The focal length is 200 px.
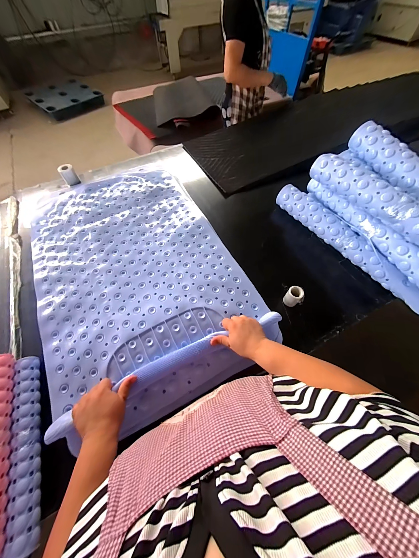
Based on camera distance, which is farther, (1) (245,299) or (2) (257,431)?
(1) (245,299)

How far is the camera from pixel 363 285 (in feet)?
2.25

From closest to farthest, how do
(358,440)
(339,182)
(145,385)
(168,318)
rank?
(358,440) → (145,385) → (168,318) → (339,182)

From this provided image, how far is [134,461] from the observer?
0.27m

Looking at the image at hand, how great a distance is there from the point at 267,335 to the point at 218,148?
100.5 cm

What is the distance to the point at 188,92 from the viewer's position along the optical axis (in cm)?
199.0

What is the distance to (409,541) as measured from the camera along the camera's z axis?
0.433ft

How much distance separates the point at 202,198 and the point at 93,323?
665mm

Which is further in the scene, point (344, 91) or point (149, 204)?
point (344, 91)

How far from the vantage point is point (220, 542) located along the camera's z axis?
159 mm

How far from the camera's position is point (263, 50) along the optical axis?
119.3 centimetres

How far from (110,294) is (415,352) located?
3.565ft

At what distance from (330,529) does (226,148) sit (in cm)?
126.7

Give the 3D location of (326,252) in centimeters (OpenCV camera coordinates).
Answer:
(45.0, -10.0, 77.4)

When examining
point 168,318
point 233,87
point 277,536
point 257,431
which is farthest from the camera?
point 233,87

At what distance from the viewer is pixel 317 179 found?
721mm

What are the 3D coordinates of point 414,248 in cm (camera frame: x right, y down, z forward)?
(55.8, -8.4, 54.8)

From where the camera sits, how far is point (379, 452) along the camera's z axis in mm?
175

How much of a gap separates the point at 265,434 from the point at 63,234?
0.84 metres

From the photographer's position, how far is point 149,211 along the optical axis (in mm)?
781

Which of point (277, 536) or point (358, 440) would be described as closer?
point (277, 536)

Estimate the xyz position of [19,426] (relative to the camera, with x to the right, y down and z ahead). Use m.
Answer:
(-0.432, 0.335, 0.458)

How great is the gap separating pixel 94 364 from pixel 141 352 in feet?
0.40
